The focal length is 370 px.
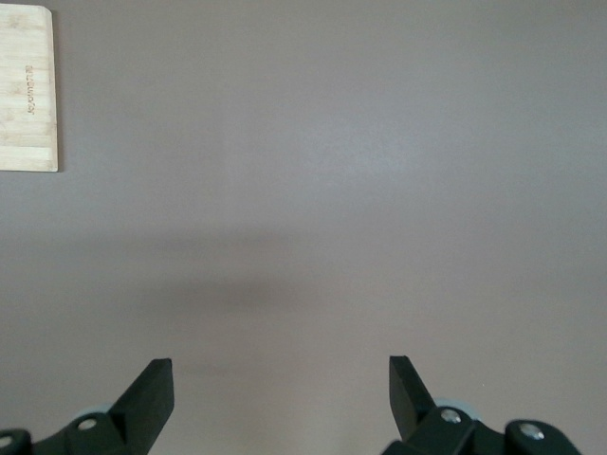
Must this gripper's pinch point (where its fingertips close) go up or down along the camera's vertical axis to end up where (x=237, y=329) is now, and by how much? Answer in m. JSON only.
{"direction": "down", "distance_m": 0.104}

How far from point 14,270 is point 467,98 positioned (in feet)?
2.521

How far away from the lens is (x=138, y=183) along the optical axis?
575 millimetres

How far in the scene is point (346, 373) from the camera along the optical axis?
23.93 inches

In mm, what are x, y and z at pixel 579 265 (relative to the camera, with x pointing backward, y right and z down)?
(-593, 448, 60)

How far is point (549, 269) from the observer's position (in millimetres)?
594

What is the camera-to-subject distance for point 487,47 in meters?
0.560

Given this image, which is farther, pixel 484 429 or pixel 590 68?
pixel 590 68

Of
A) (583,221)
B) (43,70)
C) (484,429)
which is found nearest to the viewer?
(484,429)

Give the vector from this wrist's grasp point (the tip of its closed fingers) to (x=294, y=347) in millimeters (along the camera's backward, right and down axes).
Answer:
(-439, -8, 135)

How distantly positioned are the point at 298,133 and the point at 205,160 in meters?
0.151

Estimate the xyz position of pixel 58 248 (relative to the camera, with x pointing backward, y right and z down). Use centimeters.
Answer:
(-58.2, -39.6, 3.2)

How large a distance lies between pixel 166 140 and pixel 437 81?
0.430 m

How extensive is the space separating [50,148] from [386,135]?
0.520 meters

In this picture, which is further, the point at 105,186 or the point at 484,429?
the point at 105,186

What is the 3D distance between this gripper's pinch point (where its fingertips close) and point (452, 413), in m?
0.081

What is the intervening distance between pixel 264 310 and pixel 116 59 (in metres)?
0.453

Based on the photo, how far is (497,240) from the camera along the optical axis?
58.9 cm

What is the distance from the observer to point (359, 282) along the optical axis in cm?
59.3

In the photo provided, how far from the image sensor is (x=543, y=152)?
1.889 ft

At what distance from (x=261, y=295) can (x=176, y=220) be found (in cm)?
18.0

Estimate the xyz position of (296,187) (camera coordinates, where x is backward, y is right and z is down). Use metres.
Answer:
(-0.578, -0.015, -0.066)

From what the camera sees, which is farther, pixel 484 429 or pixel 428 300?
pixel 428 300

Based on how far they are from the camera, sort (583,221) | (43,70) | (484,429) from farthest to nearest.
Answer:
(583,221)
(43,70)
(484,429)

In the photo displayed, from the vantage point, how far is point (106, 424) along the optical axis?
10.6 centimetres

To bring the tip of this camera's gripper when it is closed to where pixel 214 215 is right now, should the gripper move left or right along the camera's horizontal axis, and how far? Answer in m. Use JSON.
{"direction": "left", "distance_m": 0.133}

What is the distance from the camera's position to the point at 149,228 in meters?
0.581
